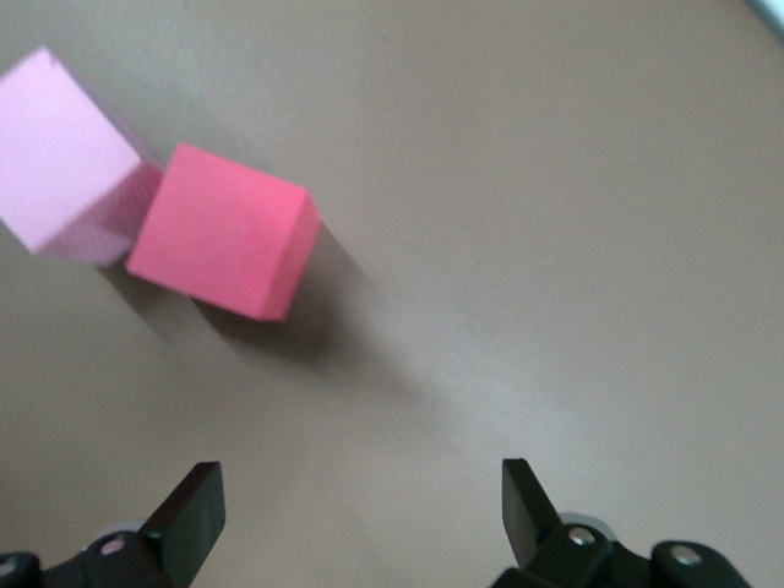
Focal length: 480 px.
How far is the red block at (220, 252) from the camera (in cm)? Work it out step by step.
Real size ≈ 5.9 cm
Endpoints: (203, 300), (252, 169)
Size in the image = √((252 - 203)² + (300 - 169)²) = 140 px
Distance = focal length · real size / size in the image = 480 · 5.9 / 140 = 20.2 cm
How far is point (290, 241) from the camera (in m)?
0.203
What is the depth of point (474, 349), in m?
0.263
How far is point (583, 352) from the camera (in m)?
0.268
